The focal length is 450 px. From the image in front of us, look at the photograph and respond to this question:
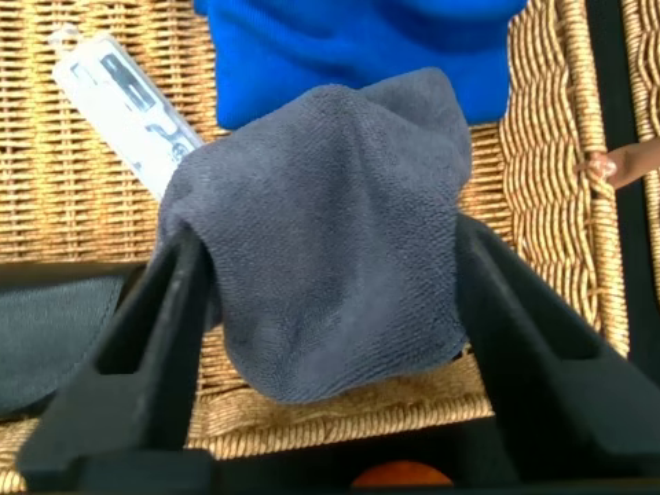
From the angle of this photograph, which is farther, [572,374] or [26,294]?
[26,294]

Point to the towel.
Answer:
(326, 261)

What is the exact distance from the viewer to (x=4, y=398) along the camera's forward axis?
174 millimetres

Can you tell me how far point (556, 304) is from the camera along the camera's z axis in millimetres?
90

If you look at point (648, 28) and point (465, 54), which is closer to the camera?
point (465, 54)

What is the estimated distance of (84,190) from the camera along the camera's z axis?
21.7 centimetres

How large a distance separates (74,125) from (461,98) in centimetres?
20.2

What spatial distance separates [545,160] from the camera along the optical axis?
23.2 centimetres

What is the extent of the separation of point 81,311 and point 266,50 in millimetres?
142

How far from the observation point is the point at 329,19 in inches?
8.05

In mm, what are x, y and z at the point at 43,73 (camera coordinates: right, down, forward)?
(-148, -90, 215)

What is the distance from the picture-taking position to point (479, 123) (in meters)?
0.252

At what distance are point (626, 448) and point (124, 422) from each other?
72 mm

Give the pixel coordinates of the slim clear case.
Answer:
[120, 95]

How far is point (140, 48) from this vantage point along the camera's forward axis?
22.6 cm

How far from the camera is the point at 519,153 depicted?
24.7 cm

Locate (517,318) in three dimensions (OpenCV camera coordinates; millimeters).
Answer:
(36, 14, 89)

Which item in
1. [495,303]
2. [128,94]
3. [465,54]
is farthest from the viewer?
[465,54]
